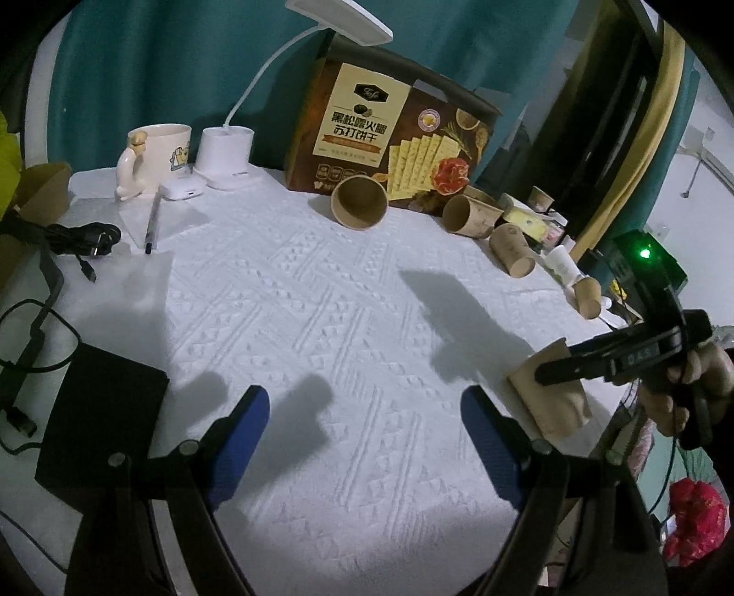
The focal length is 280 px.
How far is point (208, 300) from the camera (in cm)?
20.3
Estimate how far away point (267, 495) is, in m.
0.12
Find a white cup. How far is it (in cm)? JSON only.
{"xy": [154, 156], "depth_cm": 24.4}
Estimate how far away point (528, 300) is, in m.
0.41
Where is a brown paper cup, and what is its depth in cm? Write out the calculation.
Pixel: (358, 197)
Opposite edges: (332, 211), (386, 193)
Span in the image = sqrt((386 - 332)^2 + (211 - 193)^2) = 57 px
Physical span: about 7.5 cm
Depth = focal length * physical span / span in the image = 280 * 7.5 / 57 = 36.8 cm
